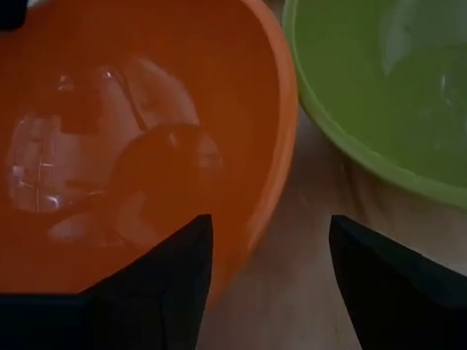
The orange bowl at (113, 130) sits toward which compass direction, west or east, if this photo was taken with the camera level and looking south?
east
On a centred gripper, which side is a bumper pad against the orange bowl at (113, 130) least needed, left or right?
right
